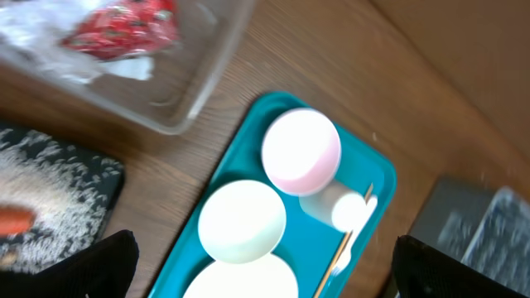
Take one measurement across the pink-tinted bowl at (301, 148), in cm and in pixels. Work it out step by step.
Actual span ≈ 12.3 cm
Edge pixels: (301, 108), (301, 195)
Span in the image = 195 − 108 = 87 px
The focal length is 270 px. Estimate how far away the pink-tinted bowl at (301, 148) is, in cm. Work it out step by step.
Distance from the camera = focal length × actual span ÷ span in the image = 270 × 12.3 ÷ 87 = 38.2 cm
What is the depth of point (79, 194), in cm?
33.1
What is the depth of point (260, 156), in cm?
40.3
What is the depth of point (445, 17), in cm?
38.1
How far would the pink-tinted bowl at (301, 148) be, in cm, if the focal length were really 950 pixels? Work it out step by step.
Distance from the camera = focal length × actual span ÷ span in the image = 950 × 12.3 ÷ 87 = 134.3 cm
